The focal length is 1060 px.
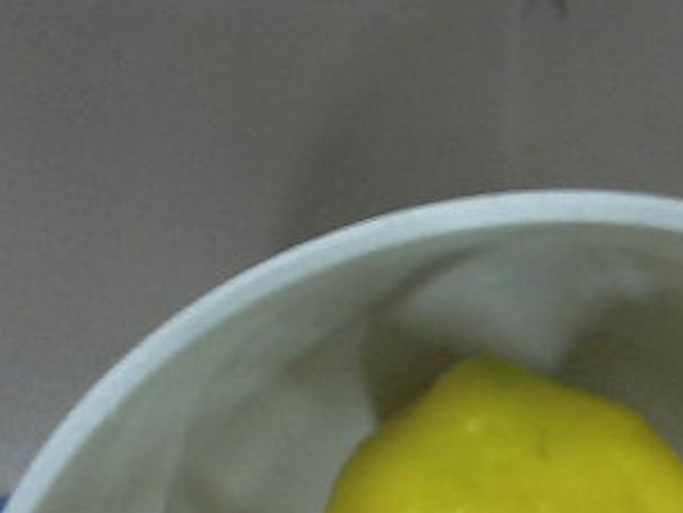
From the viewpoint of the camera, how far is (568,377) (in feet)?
0.611

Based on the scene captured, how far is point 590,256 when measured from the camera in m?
0.182

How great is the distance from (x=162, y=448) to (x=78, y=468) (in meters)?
0.036

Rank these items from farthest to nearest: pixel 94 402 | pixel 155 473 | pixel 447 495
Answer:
1. pixel 155 473
2. pixel 447 495
3. pixel 94 402

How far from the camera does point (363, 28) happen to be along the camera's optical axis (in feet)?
0.610

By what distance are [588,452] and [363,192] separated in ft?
0.213

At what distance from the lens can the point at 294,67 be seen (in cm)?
18.8

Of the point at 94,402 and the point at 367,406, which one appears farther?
the point at 367,406

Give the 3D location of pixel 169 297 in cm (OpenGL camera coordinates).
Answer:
(-3.1, -0.8, -19.6)

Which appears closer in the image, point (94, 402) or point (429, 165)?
point (94, 402)

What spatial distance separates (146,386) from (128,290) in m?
0.070

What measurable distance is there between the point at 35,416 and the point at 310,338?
0.181ft

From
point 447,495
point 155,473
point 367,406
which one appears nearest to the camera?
point 447,495

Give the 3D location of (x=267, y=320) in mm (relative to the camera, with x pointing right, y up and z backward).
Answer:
(-10, -9, -150)

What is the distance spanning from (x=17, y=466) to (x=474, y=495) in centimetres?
9.9

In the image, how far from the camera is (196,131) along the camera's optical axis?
191 millimetres

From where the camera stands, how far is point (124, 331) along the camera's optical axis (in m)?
0.198

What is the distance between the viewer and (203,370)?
0.476 ft

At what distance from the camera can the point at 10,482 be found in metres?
0.204

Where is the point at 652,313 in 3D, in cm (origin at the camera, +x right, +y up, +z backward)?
(5.5, -1.0, -18.4)

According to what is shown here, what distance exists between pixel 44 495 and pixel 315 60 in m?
0.092

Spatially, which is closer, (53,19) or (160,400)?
(160,400)

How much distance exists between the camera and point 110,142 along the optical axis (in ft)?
0.633
